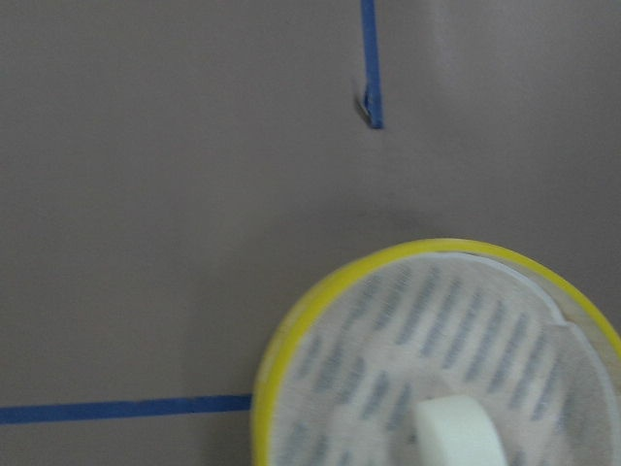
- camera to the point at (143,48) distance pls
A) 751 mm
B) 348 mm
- B) 348 mm
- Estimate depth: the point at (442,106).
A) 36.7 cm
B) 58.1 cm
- A) 36.7 cm
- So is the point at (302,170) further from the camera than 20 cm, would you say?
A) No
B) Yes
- B) Yes
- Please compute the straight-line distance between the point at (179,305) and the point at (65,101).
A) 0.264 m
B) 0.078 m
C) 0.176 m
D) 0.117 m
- C) 0.176 m
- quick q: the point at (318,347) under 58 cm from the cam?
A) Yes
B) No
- A) Yes
